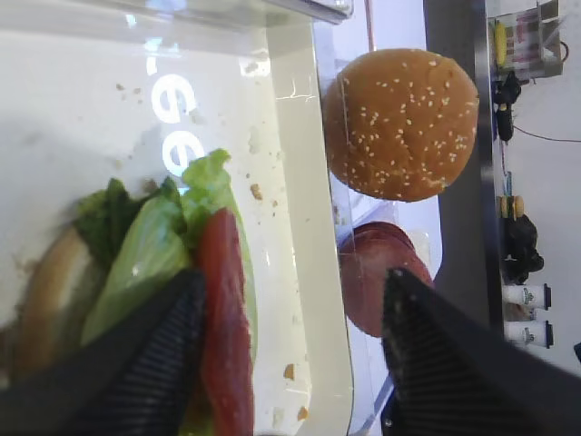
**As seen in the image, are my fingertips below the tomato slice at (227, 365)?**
No.

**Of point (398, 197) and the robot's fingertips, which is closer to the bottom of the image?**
The robot's fingertips are closer to the bottom edge than point (398, 197).

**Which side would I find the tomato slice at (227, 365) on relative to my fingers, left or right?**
Left, judging by the image.

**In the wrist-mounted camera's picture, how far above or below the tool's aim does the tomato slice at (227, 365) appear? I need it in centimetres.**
Approximately 0.9 cm down.

